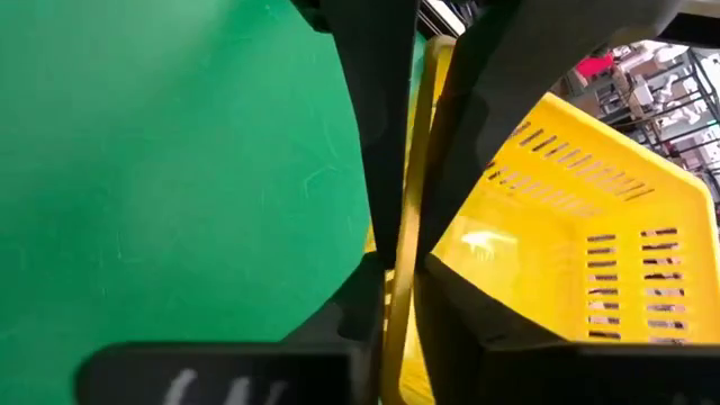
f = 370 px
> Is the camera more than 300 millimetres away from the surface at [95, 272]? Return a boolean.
False
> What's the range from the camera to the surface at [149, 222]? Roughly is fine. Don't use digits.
Two hundred twelve millimetres.
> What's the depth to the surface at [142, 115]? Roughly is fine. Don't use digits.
Two hundred twenty-nine millimetres.
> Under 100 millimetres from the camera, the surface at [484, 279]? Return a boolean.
False
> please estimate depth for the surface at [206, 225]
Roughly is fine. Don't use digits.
Two hundred thirty-six millimetres.
